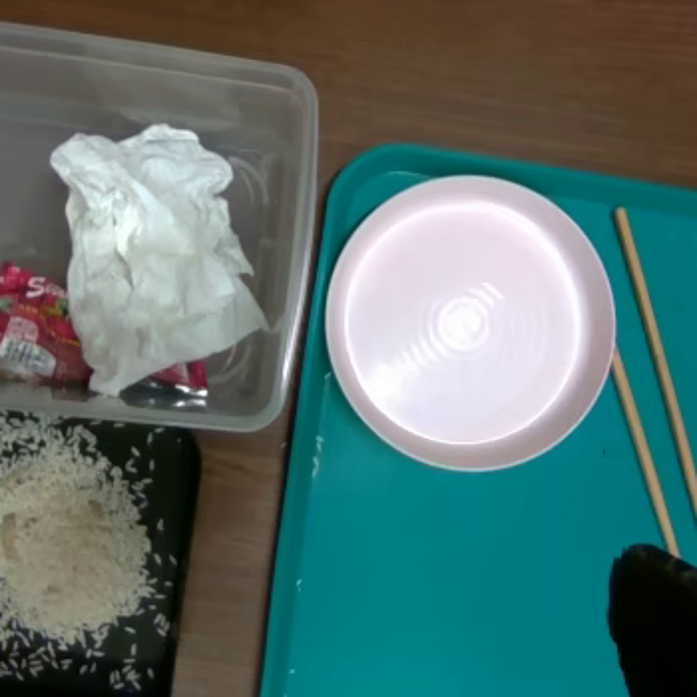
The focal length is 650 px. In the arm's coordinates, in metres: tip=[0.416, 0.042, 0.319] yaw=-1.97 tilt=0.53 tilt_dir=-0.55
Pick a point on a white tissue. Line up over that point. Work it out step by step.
White tissue: pixel (164, 307)
Where the gripper would land: (258, 427)
Offset right in the picture: about -0.056 m
Offset up in the picture: about 0.072 m
Picture right, in the arm's axes = (cos(yaw), sin(yaw)) = (cos(-1.97), sin(-1.97)) = (-0.389, -0.921)
Picture up, in the arm's axes = (-sin(yaw), cos(yaw)) = (0.921, -0.389)
Move = offset right * picture right + offset up * picture up = -0.056 * (-0.389, -0.921) + 0.072 * (0.921, -0.389) = (0.088, 0.024) m
Goal = tip + move = (0.416, 0.042) + (0.088, 0.024) = (0.504, 0.066) m
Distance to move = sqrt(0.088^2 + 0.024^2) = 0.091 m
Lined up before the move (within 0.02 m)? 0.091 >= 0.02, so no
